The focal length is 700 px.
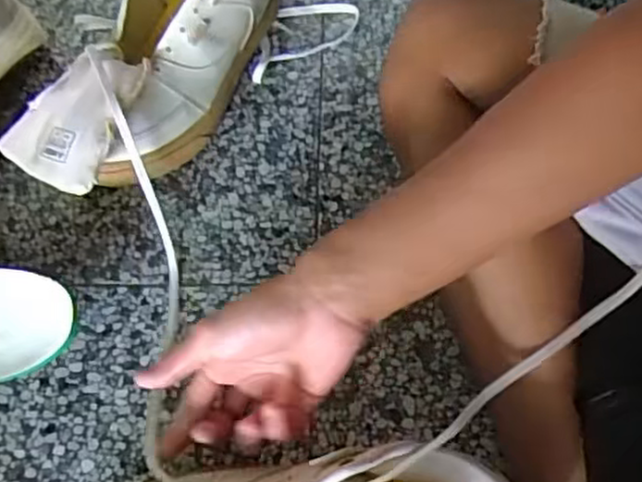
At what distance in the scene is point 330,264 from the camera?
404 millimetres

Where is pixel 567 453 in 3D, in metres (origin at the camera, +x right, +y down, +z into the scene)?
(0.148, 0.128, 0.416)

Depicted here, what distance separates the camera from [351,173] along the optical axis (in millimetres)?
613

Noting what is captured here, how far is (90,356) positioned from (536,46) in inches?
15.29

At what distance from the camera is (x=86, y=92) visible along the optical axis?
55.9cm

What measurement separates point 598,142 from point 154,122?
1.166ft

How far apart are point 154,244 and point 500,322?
0.967 ft

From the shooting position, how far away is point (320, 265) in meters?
0.406

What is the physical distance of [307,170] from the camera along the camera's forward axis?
2.021 feet

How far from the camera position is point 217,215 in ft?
1.958

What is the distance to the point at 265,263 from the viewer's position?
570mm

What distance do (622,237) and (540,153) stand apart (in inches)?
3.81

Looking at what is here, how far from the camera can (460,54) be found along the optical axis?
46.1 cm

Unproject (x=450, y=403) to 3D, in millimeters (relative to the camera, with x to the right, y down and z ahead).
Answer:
(94, 118, 504)

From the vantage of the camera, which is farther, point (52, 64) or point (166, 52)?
point (52, 64)

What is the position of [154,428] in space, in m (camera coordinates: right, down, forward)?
(-0.121, 0.136, 0.503)

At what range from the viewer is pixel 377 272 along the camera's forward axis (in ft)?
1.308

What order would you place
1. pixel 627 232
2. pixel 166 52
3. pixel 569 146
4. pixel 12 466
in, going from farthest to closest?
pixel 166 52
pixel 12 466
pixel 627 232
pixel 569 146

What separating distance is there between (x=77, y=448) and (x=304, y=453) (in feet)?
0.542

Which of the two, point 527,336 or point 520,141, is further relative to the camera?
point 527,336

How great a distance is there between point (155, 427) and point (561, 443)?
0.913 feet

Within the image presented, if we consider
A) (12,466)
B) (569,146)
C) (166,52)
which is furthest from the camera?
(166,52)

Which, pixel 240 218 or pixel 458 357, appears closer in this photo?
pixel 458 357
